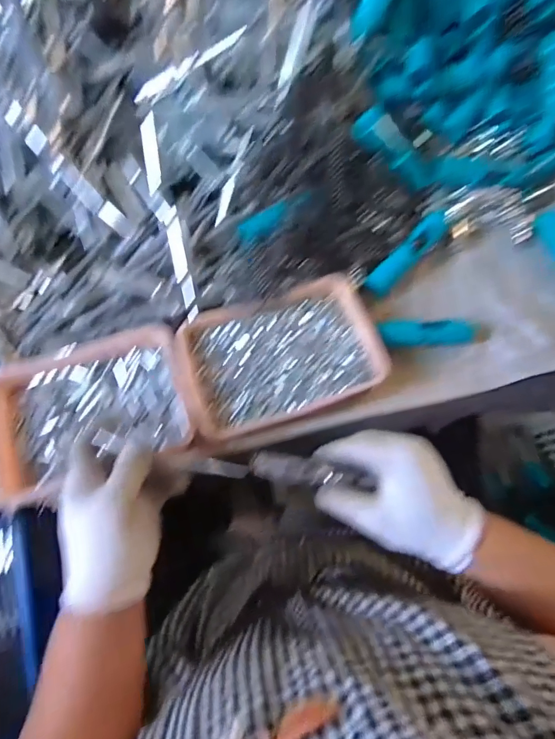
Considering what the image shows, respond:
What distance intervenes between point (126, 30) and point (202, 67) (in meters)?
0.093

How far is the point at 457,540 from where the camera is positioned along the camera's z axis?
33.2 centimetres

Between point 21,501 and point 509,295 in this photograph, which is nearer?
point 21,501

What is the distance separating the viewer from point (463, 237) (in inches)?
21.17

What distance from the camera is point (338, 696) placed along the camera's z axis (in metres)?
0.232

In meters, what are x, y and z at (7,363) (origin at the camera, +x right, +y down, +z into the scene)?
(-0.298, -0.007, 0.444)

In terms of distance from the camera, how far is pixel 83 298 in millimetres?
479

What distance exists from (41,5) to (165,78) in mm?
142

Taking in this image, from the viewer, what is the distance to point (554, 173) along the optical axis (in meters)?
0.593

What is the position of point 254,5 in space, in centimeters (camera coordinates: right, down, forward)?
(-2.7, -41.9, 47.4)

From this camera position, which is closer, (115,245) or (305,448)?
(305,448)

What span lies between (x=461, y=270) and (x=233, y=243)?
28.5cm

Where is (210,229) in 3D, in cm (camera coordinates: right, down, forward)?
(-8.5, -17.4, 51.2)

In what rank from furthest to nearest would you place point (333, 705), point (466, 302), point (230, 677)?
point (466, 302) > point (230, 677) > point (333, 705)

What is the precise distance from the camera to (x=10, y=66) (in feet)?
1.374

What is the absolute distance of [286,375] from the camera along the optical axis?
0.454 meters

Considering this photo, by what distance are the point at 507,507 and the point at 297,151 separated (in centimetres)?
86.9

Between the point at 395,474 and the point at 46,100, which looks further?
the point at 46,100

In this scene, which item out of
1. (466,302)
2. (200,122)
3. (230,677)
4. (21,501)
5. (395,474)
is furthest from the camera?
(466,302)

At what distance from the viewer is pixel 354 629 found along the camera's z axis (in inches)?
11.80

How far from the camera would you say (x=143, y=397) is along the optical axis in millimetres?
453

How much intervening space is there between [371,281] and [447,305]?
0.100m

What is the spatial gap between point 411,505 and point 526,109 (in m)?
0.607
